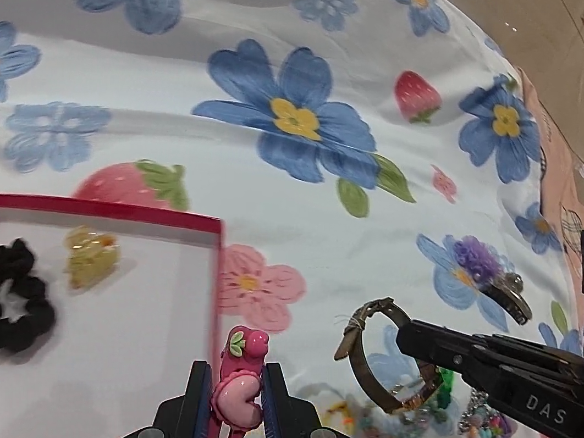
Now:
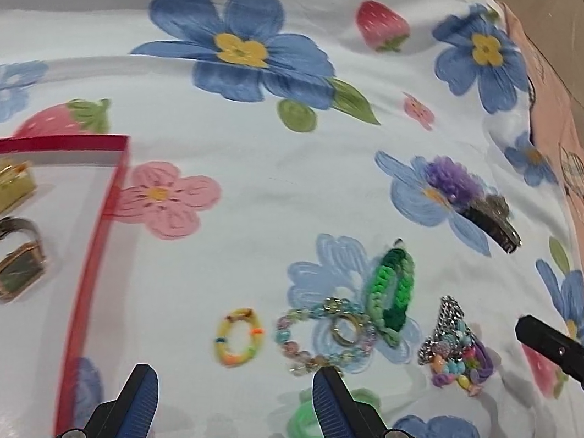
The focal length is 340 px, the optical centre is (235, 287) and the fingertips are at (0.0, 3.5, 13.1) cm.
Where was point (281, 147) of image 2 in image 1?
[347, 236]
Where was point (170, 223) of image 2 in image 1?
[266, 317]
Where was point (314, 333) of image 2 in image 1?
[387, 417]
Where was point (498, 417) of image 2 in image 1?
out of view
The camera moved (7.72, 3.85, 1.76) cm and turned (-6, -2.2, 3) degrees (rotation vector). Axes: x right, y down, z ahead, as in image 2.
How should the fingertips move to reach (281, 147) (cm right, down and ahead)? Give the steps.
In image 1: (347, 236)
Lens distortion: small
Without the rotation = (347, 236) rotated by (6, 2.2, -3) degrees = (361, 192)
Disparity in x = 361 - 281 = 80 px
Pixels from centre = 361 - 235 = 126 px
Depth = (focal length * move right - pixels from centre * move ahead) / disparity = (340 * 7.72 - 126 * 1.76) / 80 = (2624.8 - 221.76) / 80 = 2403.04 / 80 = 30.0 cm
Right of the camera: about 4.4 cm
Down from the camera: about -13.2 cm
From the fingertips = (right, down, depth) - fingertips = (4.4, -13.2, 30.0) - (0.0, 3.5, 13.1) = (4.4, -16.7, 16.9) cm
Between the fingers? no
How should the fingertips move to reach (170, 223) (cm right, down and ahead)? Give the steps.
In image 1: (266, 317)
Lens distortion: small
Without the rotation = (266, 317) rotated by (6, 2.2, -3) degrees = (280, 279)
Disparity in x = 280 - 170 = 110 px
Pixels from centre = 280 - 235 = 45 px
Depth = (focal length * move right - pixels from centre * move ahead) / disparity = (340 * 7.72 - 45 * 1.76) / 110 = (2624.8 - 79.2) / 110 = 2545.6 / 110 = 23.1 cm
Right of the camera = (x - centre x) * depth / focal length = (170 - 235) * 23.1 / 340 = -4.4 cm
Down from the camera = (y - centre y) * depth / focal length = (223 - 287) * 23.1 / 340 = -4.3 cm
From the fingertips = (right, down, depth) - fingertips = (-4.4, -4.3, 23.1) - (0.0, 3.5, 13.1) = (-4.4, -7.8, 10.0) cm
Between the fingers? no
